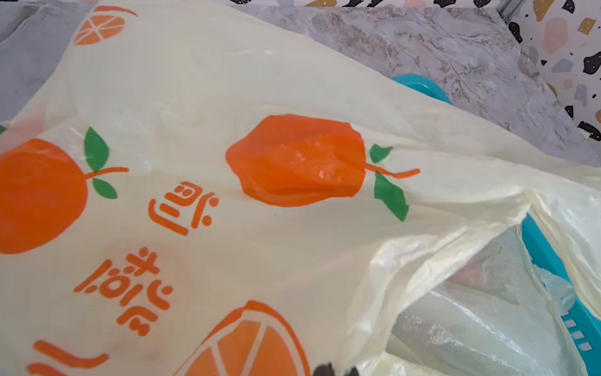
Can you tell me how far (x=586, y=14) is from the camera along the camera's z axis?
599 mm

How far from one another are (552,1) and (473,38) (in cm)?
19.3

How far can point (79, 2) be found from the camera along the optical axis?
0.480 metres

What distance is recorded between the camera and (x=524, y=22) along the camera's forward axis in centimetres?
70.6

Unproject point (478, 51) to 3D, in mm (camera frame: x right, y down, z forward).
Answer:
(321, -228, 615)

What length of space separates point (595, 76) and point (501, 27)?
19.0 centimetres

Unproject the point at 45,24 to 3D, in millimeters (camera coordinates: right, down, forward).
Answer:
(-277, -169, 434)

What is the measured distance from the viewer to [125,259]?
169mm

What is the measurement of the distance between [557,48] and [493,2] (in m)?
0.157

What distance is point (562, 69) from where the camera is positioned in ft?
2.157

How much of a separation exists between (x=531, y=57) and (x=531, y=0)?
104 millimetres

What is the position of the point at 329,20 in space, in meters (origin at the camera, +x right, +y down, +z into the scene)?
(0.048, -0.240, 0.555)

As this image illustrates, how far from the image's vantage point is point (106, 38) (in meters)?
0.219

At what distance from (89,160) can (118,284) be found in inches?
2.60

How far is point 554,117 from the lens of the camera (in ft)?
1.919

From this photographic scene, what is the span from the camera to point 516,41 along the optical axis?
2.162ft

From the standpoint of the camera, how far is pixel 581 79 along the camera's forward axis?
63.0cm
